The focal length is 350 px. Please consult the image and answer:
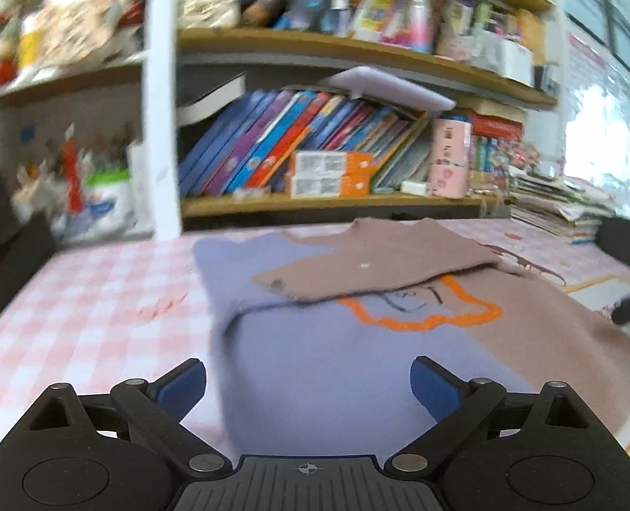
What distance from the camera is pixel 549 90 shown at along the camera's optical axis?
66.7cm

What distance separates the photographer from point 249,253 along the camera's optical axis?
0.400 metres

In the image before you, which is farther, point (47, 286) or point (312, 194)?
point (312, 194)

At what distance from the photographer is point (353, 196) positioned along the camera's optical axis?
61.8 centimetres

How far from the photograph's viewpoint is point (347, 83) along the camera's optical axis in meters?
0.560

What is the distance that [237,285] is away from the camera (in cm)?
32.7

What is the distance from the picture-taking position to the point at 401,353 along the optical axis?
236 mm

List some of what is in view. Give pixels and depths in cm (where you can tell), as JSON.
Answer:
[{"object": "shelves", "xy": [355, 46], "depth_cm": 51.7}, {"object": "window", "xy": [610, 116]}]

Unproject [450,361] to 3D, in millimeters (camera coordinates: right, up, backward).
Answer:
(96, -74, -224)

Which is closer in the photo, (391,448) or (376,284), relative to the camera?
(391,448)

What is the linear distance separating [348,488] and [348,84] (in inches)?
24.66

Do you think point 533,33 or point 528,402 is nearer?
point 528,402

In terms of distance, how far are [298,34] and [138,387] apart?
1.839 feet

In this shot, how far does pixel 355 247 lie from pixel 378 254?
37mm

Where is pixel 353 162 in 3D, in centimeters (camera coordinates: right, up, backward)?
(6.9, 16.7, -60.0)

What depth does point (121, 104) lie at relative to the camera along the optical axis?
63.9 centimetres

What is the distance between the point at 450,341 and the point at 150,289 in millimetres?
297

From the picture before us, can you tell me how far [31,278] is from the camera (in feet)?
1.158
